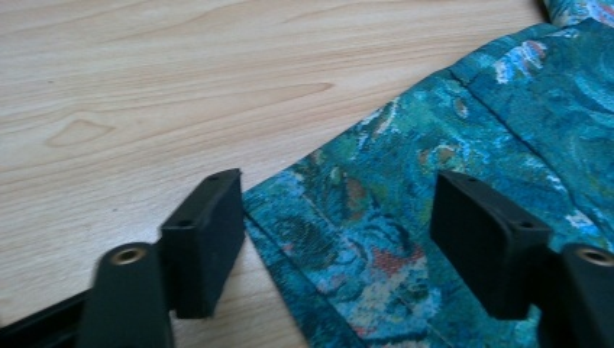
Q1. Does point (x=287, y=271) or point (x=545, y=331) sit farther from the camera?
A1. Point (x=287, y=271) lies farther out.

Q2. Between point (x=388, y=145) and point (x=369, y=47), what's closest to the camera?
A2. Point (x=388, y=145) sits closer.

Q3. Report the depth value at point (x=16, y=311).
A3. The depth is 87 mm.

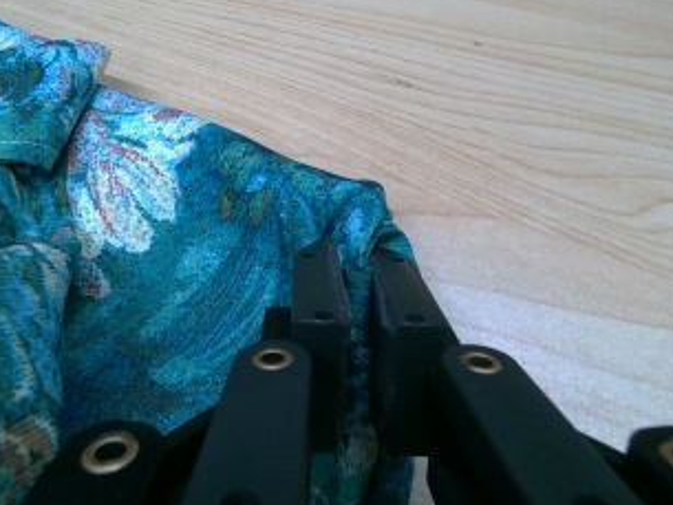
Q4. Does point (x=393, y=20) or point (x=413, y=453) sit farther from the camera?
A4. Point (x=393, y=20) lies farther out.

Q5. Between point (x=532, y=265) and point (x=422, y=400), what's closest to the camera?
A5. Point (x=422, y=400) sits closer.

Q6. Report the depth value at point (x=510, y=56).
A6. The depth is 167 mm.

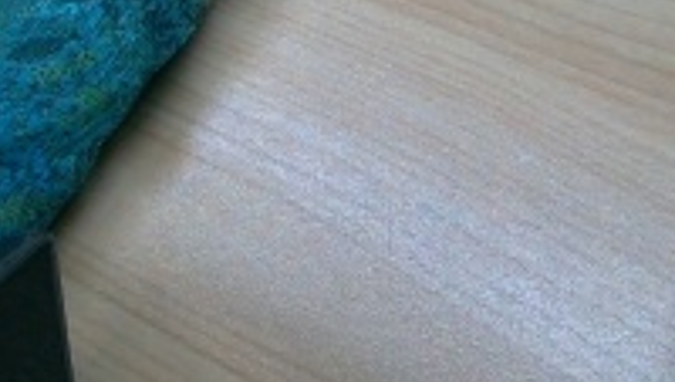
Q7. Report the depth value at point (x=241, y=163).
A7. The depth is 113 mm.

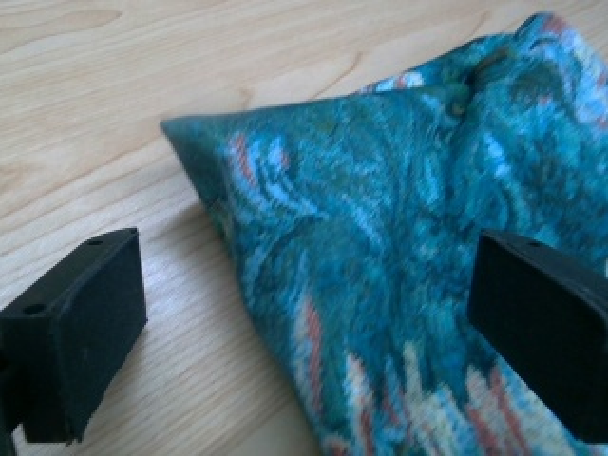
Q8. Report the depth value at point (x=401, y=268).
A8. The depth is 99 mm.

